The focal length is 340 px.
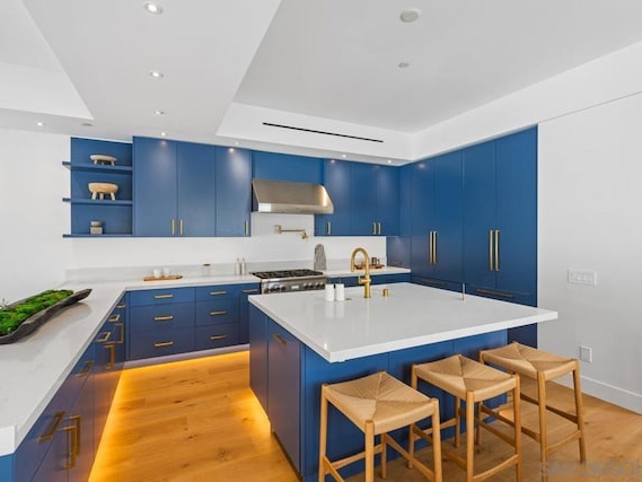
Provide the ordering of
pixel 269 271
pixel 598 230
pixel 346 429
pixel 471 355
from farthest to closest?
pixel 269 271 > pixel 598 230 > pixel 471 355 > pixel 346 429

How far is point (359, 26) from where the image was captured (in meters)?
2.29

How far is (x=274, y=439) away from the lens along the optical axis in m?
2.24

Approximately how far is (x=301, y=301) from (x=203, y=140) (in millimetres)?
2456

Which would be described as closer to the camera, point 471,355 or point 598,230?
point 471,355

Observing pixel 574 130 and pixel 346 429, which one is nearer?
pixel 346 429

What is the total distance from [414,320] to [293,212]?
2.60 meters

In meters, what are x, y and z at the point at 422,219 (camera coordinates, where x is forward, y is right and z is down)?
(4.71, 1.43, -0.30)

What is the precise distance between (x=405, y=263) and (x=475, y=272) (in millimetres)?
1284

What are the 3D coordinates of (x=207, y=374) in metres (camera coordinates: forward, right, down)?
(3.34, -1.13, 1.32)

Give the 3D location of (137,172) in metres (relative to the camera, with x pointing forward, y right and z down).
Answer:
(3.66, -2.00, -0.75)

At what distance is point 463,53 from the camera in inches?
104

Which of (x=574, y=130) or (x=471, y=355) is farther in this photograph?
(x=574, y=130)

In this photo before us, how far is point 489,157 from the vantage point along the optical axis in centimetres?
373

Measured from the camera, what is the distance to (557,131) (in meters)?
3.07

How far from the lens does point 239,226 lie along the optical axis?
4126mm

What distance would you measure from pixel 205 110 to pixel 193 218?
1.41 metres

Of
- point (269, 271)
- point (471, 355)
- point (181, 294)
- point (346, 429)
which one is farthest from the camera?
point (269, 271)

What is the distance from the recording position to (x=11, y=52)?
2.55 m

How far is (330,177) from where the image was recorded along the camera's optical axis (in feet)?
15.2

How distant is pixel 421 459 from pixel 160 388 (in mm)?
2291

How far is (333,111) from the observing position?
3.89 meters

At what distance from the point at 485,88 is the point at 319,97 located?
5.39 feet
